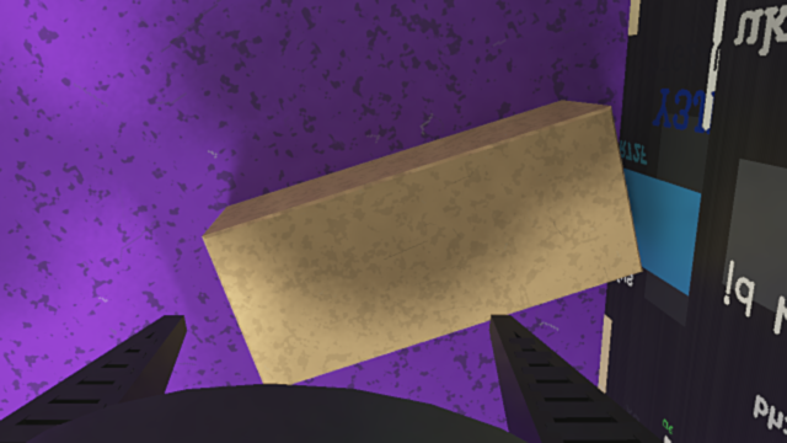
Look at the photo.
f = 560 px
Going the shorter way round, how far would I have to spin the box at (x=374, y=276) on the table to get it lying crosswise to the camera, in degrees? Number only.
17
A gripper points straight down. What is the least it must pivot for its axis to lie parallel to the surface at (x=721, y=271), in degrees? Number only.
0
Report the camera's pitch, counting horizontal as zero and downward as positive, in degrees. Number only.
74
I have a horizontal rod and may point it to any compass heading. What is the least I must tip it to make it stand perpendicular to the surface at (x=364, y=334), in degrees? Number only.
90
